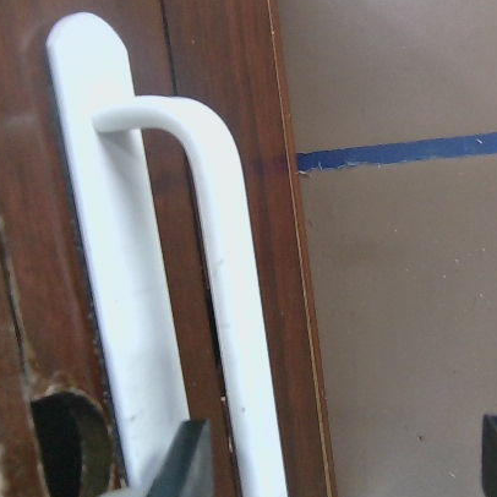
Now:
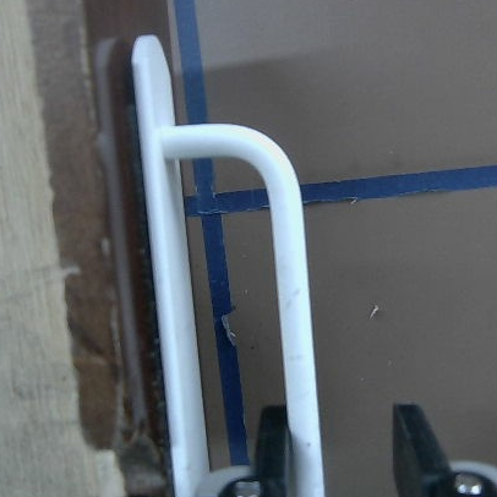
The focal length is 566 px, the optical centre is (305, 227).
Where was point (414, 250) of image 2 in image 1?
out of view
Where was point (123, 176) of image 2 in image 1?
moved
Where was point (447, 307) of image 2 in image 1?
out of view
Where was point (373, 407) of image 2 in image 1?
out of view
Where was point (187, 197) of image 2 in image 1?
out of view
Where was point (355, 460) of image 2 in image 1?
out of view
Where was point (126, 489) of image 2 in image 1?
moved
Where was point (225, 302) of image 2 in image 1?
out of view
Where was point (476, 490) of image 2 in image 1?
on the gripper
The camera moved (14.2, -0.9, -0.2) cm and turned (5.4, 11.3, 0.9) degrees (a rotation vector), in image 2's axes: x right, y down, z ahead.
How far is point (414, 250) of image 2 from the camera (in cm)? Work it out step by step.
Same point in image 1: out of view, so can't triangulate
Depth by eye ≈ 26.4 cm
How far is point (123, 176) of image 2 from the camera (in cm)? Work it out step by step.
Same point in image 1: it moved, so can't triangulate
Depth by eye ≈ 12.2 cm
